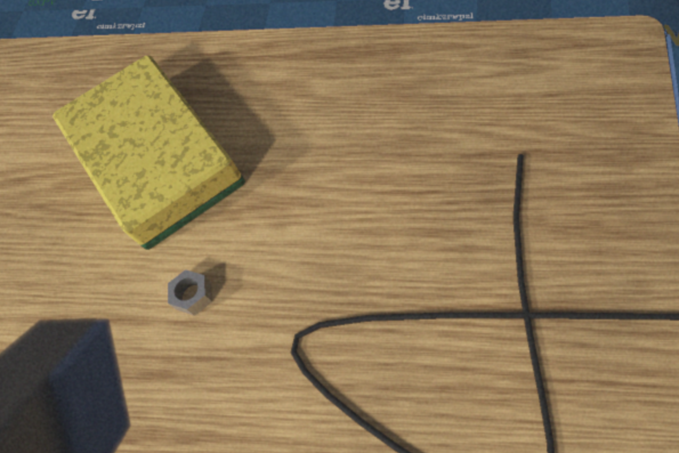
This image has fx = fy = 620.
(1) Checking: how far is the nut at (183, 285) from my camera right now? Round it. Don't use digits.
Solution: Thirteen inches
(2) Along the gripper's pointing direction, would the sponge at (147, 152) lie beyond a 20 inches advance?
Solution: No
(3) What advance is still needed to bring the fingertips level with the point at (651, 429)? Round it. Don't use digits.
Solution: Five inches
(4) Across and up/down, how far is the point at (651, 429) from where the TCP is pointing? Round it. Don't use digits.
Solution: Four inches to the right / five inches down
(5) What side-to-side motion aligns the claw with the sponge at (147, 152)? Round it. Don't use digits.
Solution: Five inches to the left
